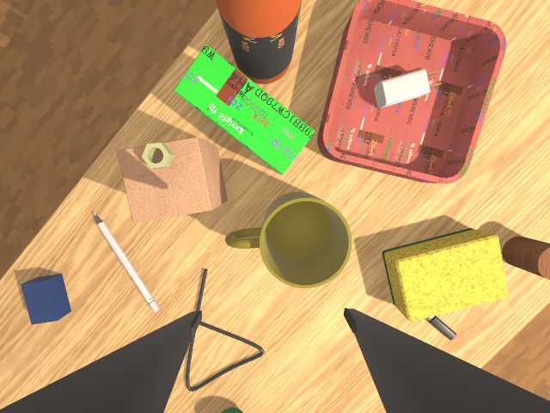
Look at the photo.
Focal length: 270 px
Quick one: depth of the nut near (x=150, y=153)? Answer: about 22.1 cm
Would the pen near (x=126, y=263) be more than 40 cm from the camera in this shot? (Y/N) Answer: N
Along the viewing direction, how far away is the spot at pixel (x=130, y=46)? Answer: about 96.9 cm
